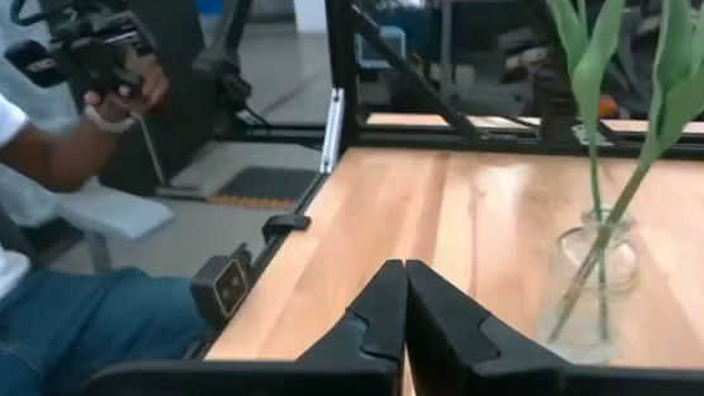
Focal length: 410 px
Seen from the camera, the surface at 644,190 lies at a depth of 54.0 centimetres.
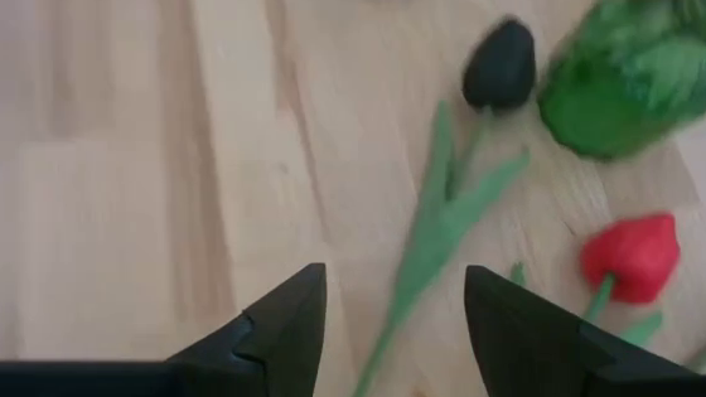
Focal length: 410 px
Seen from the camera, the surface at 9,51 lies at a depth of 21.1 centimetres.
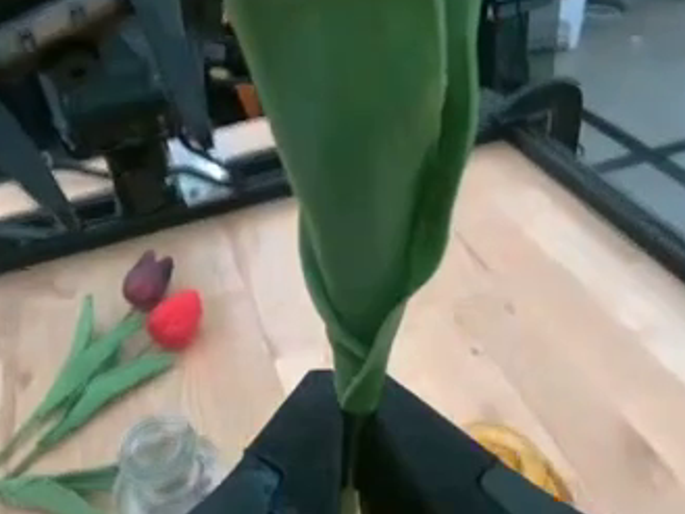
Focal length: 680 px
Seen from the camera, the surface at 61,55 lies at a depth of 24.8 centimetres.
